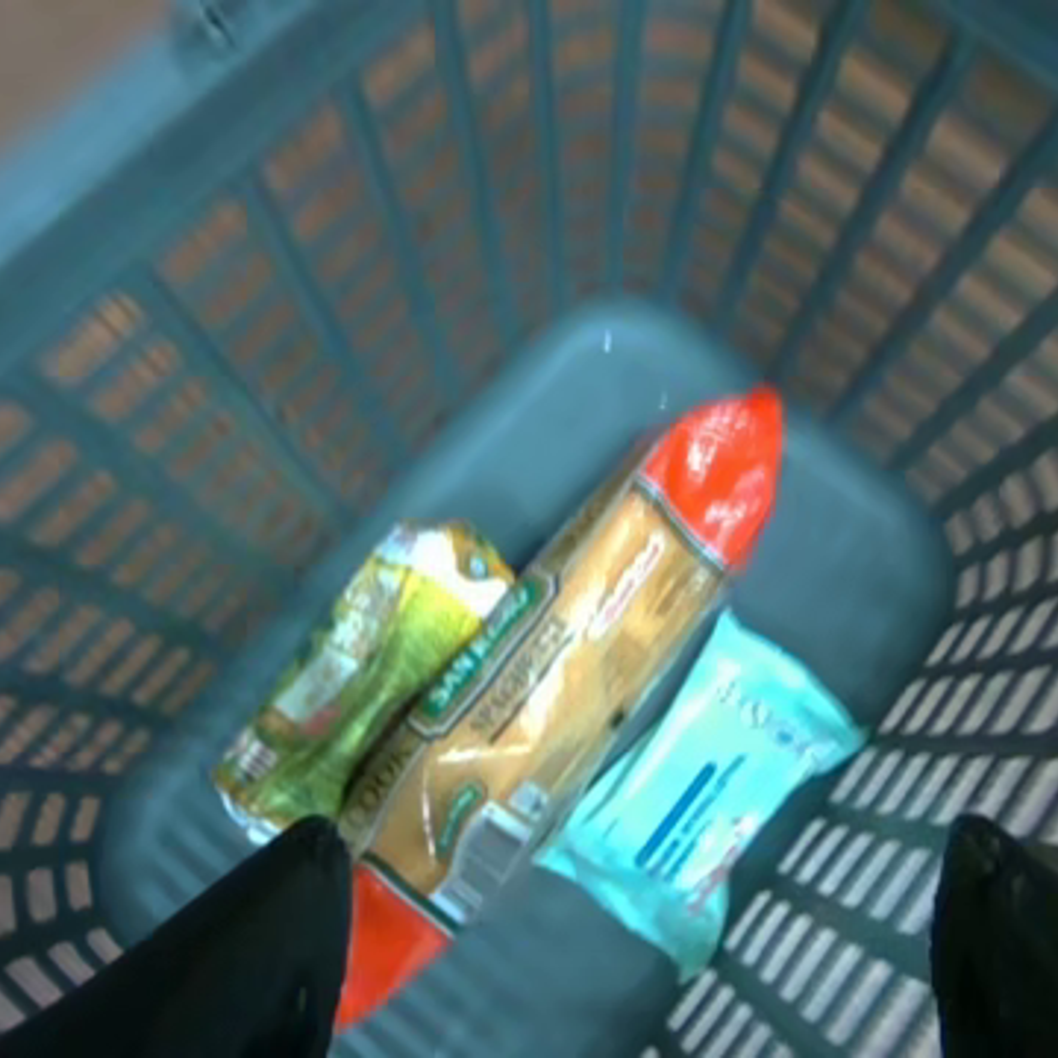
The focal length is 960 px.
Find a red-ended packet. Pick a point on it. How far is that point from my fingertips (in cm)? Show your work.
Where the fingertips would meet: pixel (617, 870), depth ≈ 9.5 cm
Red-ended packet: pixel (477, 774), depth ≈ 35.9 cm
Ahead = object depth - fingertip depth = 35.9 - 9.5 = 26.4 cm
Right of the fingertips ≈ -5.5 cm
Down from the fingertips ≈ 5.7 cm
Total distance = √(ahead² + right² + down²) = √(26.4² + (-5.5)² + 5.7²) = 27.6 cm
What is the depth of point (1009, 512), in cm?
38.8
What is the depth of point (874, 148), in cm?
30.9
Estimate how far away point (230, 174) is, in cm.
23.1
